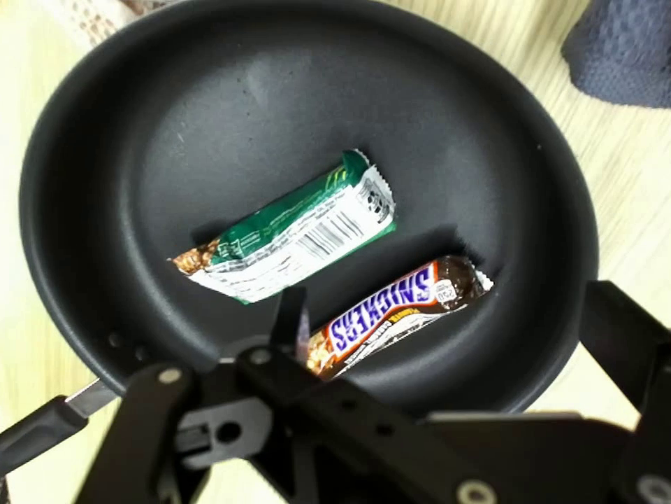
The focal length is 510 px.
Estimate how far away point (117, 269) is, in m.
0.307
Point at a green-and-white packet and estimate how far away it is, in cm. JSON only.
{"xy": [294, 236], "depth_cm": 26.7}
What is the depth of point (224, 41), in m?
0.239
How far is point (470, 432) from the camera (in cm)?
9.5
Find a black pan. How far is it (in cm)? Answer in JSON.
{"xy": [316, 91], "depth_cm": 25.9}
